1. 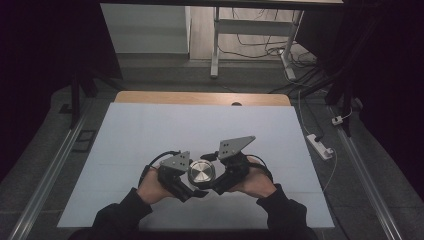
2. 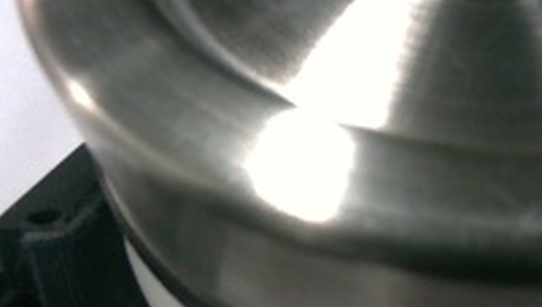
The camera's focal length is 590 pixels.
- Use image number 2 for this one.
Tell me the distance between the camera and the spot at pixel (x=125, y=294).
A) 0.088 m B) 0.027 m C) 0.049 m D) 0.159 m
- A
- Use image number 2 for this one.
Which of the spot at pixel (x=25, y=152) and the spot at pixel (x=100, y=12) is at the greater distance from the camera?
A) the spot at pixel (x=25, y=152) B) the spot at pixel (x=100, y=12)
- A
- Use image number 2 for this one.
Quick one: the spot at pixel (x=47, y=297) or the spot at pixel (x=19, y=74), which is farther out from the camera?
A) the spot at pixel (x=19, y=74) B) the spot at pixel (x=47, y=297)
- A
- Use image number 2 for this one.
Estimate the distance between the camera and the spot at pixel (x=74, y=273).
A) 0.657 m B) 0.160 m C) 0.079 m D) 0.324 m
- C
